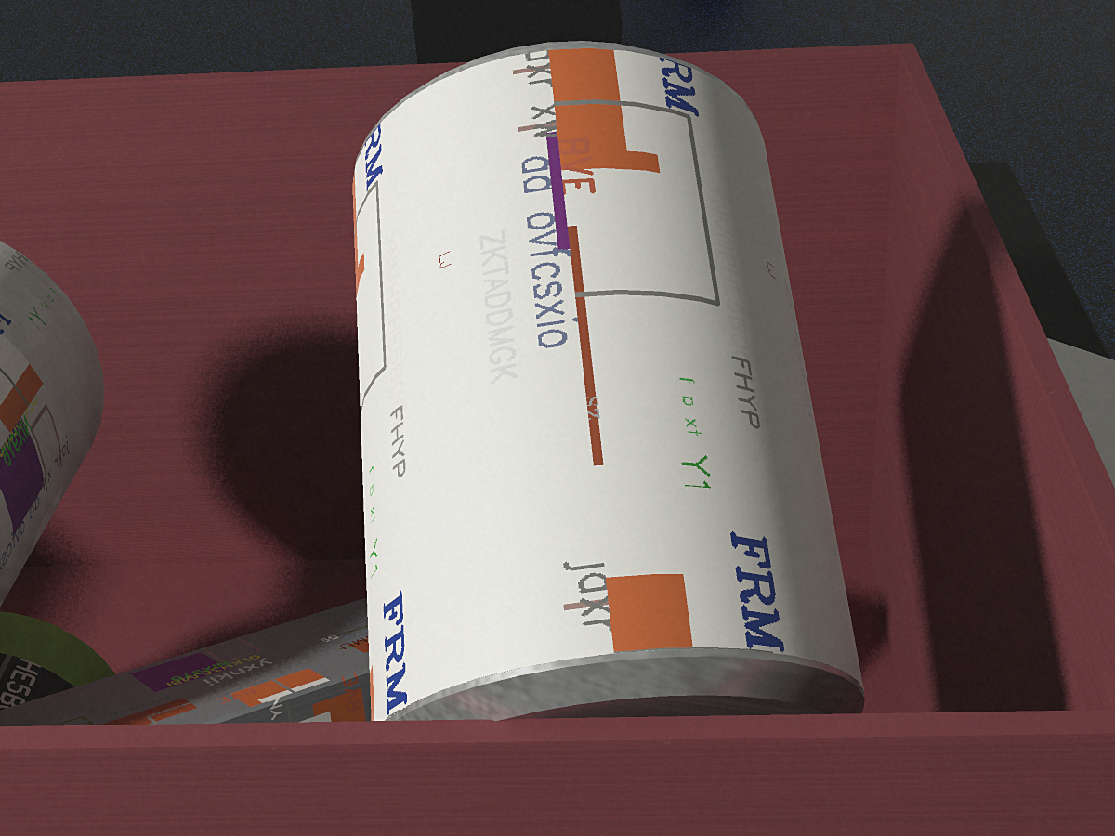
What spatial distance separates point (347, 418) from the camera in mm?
484

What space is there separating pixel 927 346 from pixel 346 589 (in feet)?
0.694

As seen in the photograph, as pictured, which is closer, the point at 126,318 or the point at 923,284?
the point at 923,284

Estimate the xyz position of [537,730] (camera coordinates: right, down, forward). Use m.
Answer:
(-0.003, 0.041, 0.205)

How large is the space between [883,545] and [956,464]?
123 millimetres

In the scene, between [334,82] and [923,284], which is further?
[334,82]

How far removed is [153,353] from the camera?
18.65 inches

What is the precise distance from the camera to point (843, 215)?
440 mm

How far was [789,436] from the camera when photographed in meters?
0.231

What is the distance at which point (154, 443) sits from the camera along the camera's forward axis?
0.492 metres

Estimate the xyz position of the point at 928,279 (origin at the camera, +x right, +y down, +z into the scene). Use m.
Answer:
(0.091, -0.034, 0.379)

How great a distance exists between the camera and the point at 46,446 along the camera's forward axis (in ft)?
1.107

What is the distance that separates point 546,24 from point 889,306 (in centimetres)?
205.7

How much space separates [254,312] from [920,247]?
19.7cm

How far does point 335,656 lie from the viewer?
347 mm

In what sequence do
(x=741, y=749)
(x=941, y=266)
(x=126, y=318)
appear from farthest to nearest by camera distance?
(x=126, y=318) > (x=941, y=266) > (x=741, y=749)

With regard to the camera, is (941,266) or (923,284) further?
(923,284)

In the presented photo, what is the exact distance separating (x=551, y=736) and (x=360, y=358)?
0.258 feet

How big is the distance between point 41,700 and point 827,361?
0.245 m

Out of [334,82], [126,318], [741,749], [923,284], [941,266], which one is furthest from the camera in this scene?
[126,318]

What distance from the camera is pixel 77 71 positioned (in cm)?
287.7

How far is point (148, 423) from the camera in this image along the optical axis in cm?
48.8

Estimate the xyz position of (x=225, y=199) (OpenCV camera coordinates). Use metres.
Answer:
(-0.095, -0.063, 0.445)
